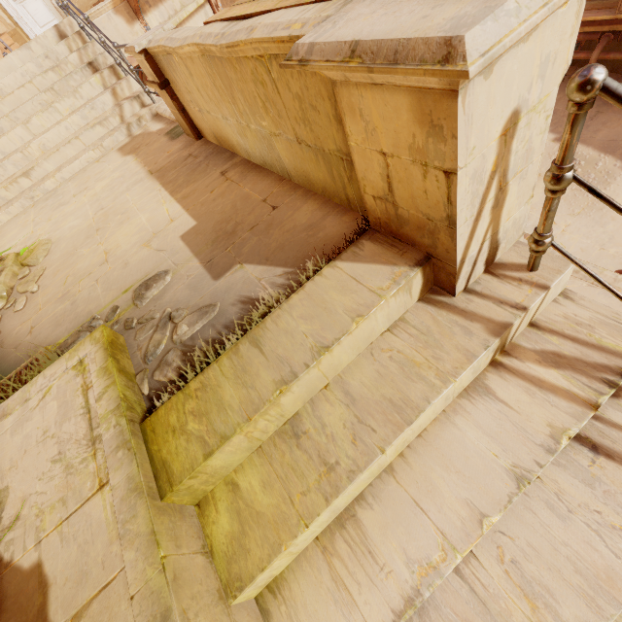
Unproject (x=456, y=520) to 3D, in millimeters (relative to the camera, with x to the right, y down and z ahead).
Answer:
(669, 964, 1432)

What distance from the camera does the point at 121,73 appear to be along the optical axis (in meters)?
6.58

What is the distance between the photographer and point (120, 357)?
2203 mm

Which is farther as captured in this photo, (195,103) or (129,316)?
(195,103)

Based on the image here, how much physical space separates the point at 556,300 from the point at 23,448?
3324 mm

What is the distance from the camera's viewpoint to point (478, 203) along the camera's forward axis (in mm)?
1394

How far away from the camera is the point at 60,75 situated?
6.73m

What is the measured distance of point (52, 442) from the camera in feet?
6.06

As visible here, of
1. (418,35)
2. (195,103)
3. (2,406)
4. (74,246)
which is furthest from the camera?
(74,246)

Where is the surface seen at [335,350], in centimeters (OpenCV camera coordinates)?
(13, 21, 166)

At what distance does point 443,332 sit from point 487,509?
0.84m

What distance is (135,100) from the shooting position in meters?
6.20

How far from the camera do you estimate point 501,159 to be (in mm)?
1310

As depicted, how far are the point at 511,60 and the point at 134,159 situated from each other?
5577 millimetres

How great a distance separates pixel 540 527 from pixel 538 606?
0.30 m

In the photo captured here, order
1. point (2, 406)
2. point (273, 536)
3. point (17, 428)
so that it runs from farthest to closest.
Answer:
point (2, 406) > point (17, 428) > point (273, 536)

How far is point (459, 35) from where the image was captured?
0.79m

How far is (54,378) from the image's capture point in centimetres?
218

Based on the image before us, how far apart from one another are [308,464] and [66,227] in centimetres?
484

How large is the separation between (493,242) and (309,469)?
1.55 m

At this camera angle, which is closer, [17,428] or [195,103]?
[17,428]

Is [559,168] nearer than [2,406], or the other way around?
[559,168]

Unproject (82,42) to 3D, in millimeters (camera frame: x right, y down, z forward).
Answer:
(-5131, -6025, 6973)
